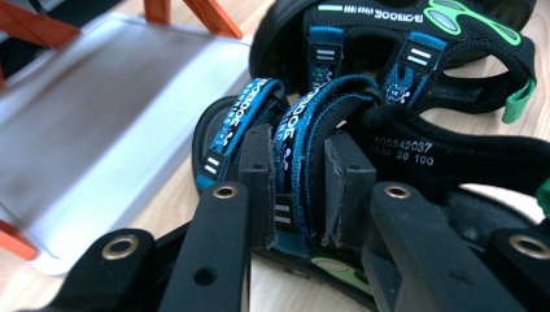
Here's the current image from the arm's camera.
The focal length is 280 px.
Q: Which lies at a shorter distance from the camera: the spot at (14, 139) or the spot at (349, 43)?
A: The spot at (349, 43).
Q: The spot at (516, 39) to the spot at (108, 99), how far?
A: 0.308 metres.
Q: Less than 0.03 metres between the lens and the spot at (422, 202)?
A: No.
